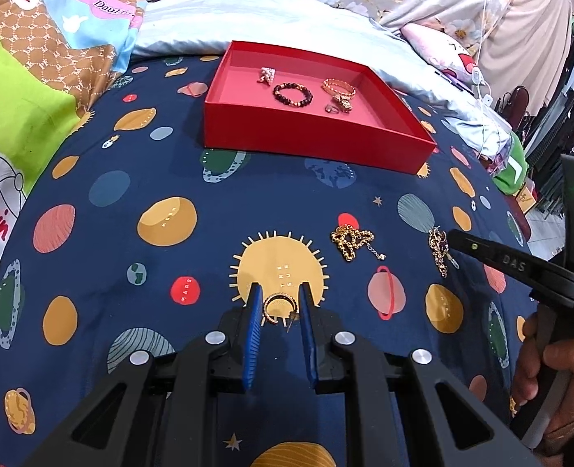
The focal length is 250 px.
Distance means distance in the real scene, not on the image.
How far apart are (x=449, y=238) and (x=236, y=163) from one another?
0.215 meters

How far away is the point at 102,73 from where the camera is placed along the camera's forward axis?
241mm

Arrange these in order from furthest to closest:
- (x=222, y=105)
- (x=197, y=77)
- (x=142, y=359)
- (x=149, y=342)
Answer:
1. (x=197, y=77)
2. (x=222, y=105)
3. (x=149, y=342)
4. (x=142, y=359)

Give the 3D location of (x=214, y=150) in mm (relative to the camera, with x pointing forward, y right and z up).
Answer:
(222, -68, 77)

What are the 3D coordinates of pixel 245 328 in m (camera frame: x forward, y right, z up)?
(0.086, -0.015, -0.034)

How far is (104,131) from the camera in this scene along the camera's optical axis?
8.26 inches

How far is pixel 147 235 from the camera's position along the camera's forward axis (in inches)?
6.34

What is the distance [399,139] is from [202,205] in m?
0.196

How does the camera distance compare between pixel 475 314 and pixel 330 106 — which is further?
pixel 330 106

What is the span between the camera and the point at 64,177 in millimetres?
167

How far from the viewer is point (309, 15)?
0.685 metres

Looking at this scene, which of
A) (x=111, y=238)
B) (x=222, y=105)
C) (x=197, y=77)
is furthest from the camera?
(x=197, y=77)

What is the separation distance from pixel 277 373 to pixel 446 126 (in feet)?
1.851

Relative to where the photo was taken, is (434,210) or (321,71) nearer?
(434,210)

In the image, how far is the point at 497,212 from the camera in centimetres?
29.7

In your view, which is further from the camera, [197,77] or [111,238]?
[197,77]

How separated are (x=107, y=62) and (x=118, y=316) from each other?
36.7 cm

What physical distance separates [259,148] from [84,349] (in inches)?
8.57

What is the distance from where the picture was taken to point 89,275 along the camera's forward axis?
0.132 meters

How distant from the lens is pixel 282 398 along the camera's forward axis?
12.6 cm

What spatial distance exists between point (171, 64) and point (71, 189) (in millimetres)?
299

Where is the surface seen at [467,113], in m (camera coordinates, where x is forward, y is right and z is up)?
(0.522, 0.518, 0.331)

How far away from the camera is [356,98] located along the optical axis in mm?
364
